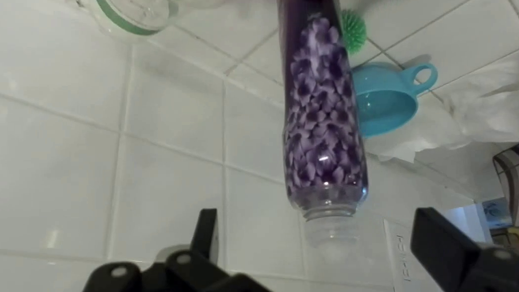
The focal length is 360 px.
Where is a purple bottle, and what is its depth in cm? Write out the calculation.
Position in the image: (325, 160)
Edge pixels: (285, 108), (356, 102)
Span in pixels = sqrt((356 - 285)**2 + (108 - 102)**2) = 71 px
Real span ~ 3.9 cm
Depth = focal length * real span / span in pixels = 360 * 3.9 / 71 = 19.8 cm
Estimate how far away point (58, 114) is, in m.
0.286
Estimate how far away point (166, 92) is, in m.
0.360
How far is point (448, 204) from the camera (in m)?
0.749
